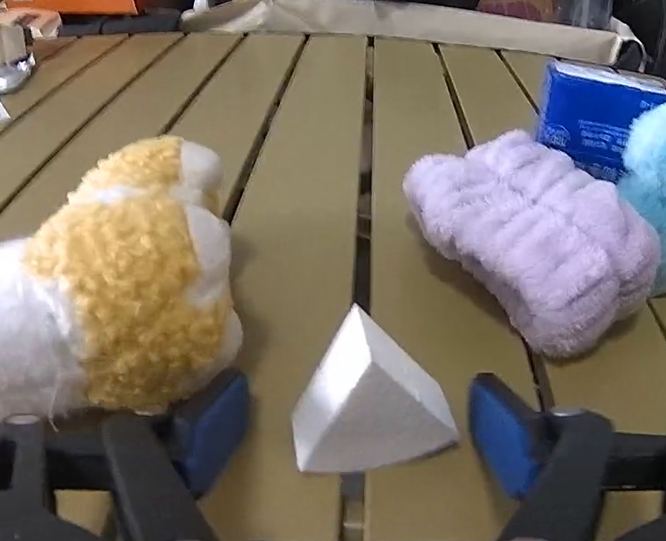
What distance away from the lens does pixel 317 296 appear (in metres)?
0.215

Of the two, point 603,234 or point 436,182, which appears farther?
point 436,182

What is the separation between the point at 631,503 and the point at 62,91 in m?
0.439

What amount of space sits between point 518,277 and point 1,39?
49.4 cm

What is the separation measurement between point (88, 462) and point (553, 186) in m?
0.165

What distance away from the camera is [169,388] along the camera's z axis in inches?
5.97

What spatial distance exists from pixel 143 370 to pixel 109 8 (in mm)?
552

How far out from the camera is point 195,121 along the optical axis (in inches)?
13.67

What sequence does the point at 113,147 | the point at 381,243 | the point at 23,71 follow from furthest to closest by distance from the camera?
the point at 23,71 > the point at 113,147 > the point at 381,243

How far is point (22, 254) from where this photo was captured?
141mm

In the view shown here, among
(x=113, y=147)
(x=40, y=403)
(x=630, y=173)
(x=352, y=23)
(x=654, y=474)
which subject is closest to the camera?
(x=654, y=474)

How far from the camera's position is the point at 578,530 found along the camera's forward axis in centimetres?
6.3

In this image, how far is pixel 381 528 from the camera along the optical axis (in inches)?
5.51

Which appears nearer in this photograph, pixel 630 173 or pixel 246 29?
pixel 630 173

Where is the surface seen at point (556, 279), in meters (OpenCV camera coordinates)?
(0.068, 0.003, 0.170)

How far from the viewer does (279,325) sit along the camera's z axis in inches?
7.94

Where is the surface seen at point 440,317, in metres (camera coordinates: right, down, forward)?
(0.038, 0.017, 0.207)

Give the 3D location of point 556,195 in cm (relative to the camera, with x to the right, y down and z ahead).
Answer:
(7.5, -2.5, 18.4)

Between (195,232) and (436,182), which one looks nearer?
(195,232)

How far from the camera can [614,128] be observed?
0.217m

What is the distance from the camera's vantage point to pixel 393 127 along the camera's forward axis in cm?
34.5

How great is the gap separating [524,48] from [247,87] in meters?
0.299

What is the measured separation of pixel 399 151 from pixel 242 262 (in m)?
0.129
